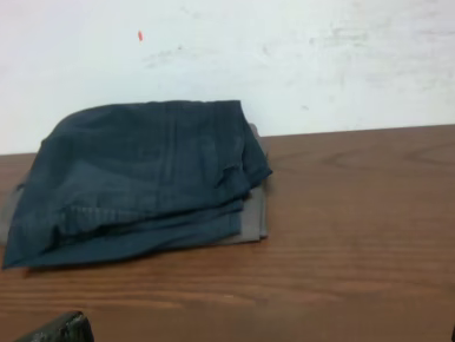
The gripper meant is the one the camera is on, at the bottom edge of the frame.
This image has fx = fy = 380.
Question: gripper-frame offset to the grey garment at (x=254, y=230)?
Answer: 0.019 metres to the left, 0.130 metres down, 0.259 metres forward

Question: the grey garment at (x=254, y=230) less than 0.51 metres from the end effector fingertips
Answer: Yes

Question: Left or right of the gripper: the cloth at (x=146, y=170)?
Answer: Left

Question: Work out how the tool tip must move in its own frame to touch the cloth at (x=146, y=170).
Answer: 0.141 metres to the left, 0.091 metres down, 0.323 metres forward

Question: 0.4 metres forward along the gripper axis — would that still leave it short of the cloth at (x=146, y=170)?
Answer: No

